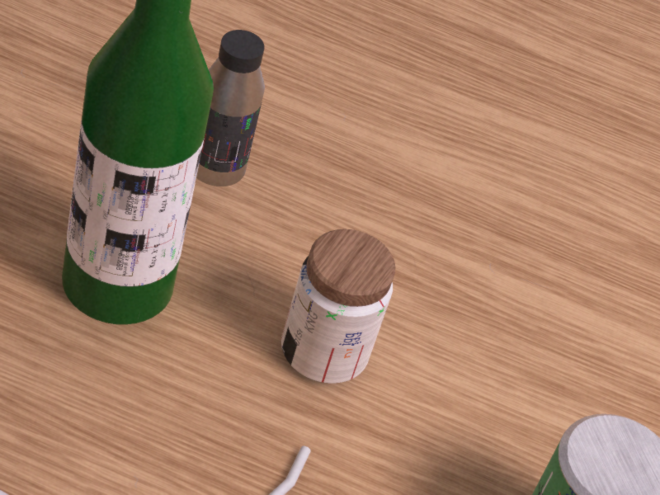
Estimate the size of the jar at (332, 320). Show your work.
Physical size: about 10.6 cm
Edges: (313, 379), (362, 231)
Size in the image = sqrt((362 - 313)^2 + (379 - 231)^2) = 156 px
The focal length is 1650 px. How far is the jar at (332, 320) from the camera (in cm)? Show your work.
Depth = focal length * physical size / size in the image = 1650 * 10.6 / 156 = 112.1 cm
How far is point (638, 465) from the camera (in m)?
0.968
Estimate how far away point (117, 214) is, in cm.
102.4
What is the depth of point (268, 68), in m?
1.302
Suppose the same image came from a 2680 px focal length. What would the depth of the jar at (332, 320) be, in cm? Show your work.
Depth = focal length * physical size / size in the image = 2680 * 10.6 / 156 = 182.1 cm
